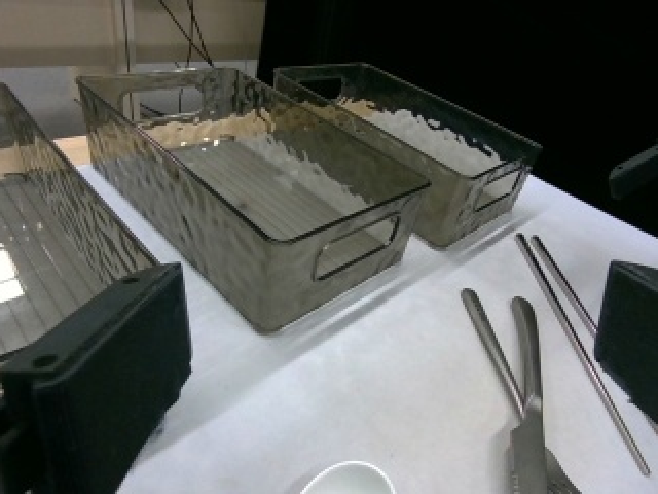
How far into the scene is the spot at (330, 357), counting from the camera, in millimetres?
284
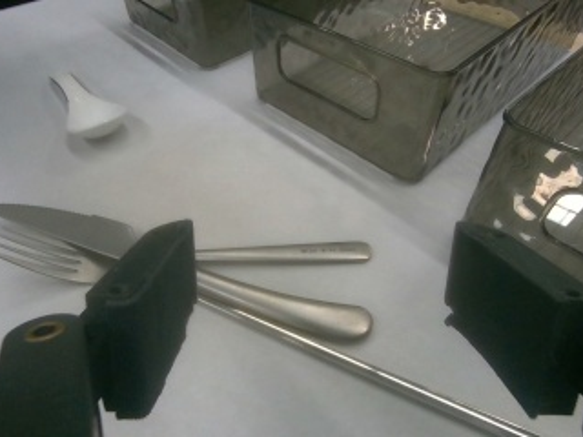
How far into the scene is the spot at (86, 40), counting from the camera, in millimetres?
389
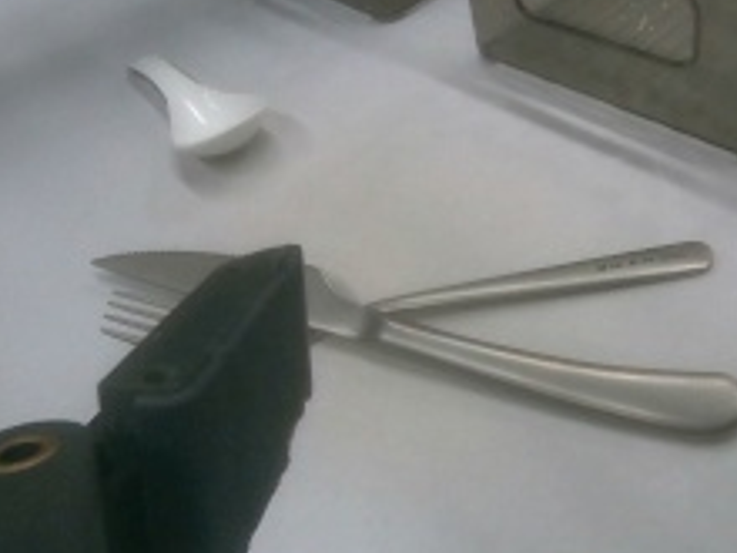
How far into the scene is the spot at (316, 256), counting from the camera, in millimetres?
272
